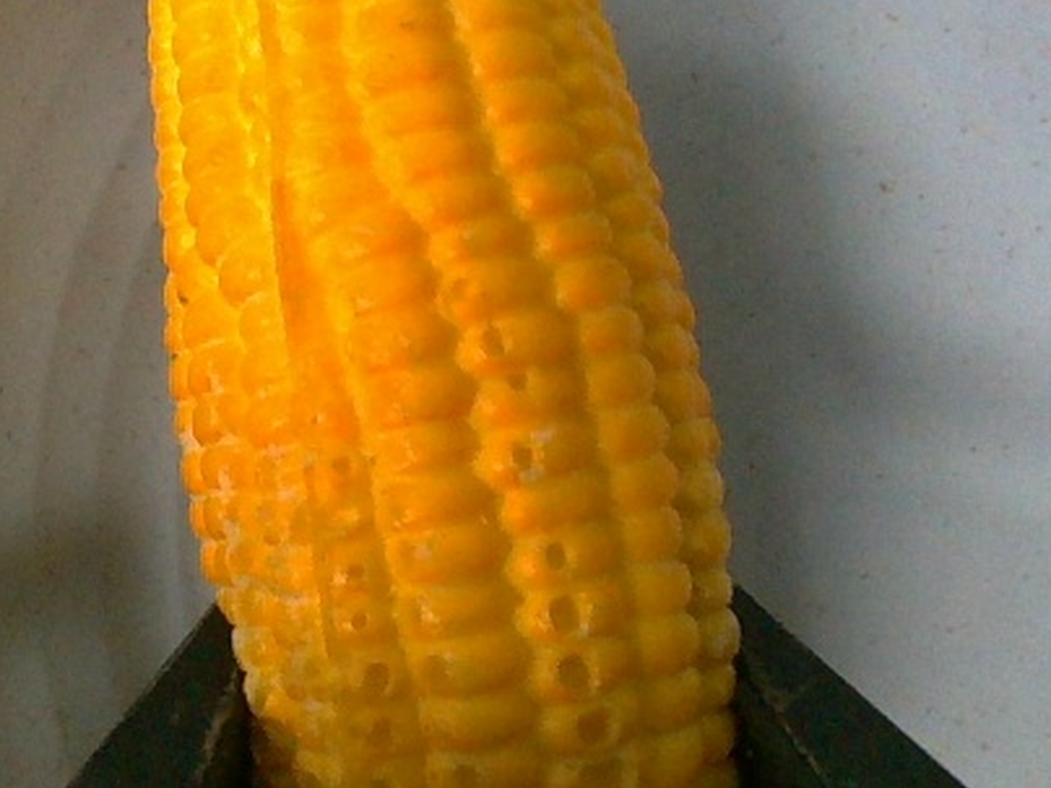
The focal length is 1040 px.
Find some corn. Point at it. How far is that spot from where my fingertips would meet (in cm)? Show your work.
Where the fingertips would meet: pixel (472, 587), depth ≈ 10.0 cm
Corn: pixel (451, 446), depth ≈ 7.4 cm
Forward = object depth − fingertip depth = 7.4 − 10.0 = -2.6 cm
Right of the fingertips ≈ -0.4 cm
Down from the fingertips ≈ -1.6 cm
Straight-line distance = √(forward² + right² + down²) = √((-2.6)² + (-0.4)² + (-1.6)²) = 3.1 cm
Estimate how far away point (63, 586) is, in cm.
10.7
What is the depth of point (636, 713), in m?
0.073
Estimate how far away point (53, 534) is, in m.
0.107
